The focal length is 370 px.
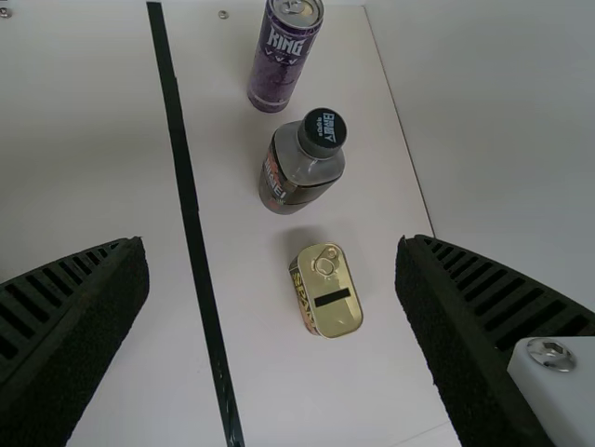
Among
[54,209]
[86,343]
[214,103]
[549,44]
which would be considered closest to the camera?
[86,343]

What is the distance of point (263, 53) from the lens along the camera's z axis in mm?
388

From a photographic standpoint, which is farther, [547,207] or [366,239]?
[366,239]

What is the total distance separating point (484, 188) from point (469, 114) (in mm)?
88

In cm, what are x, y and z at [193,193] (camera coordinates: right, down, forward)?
(-12.3, -3.5, 43.0)

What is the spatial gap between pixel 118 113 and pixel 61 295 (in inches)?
16.15

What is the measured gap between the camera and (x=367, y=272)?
18.19 inches

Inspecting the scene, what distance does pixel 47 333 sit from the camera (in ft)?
0.234

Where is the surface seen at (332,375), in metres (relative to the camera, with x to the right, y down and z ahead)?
(0.039, 0.175, 0.418)

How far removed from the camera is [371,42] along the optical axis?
0.558 meters

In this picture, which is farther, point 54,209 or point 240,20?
point 240,20

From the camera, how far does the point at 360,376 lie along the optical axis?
0.426 metres

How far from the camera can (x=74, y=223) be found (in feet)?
1.274

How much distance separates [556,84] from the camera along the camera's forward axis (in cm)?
32.4

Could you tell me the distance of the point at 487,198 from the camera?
1.358 feet

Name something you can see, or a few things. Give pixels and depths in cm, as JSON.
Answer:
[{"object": "SPAM tin", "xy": [326, 291], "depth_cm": 39.4}]

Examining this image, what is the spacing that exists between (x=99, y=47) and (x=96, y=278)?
0.466 metres

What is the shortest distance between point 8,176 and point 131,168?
0.399 ft
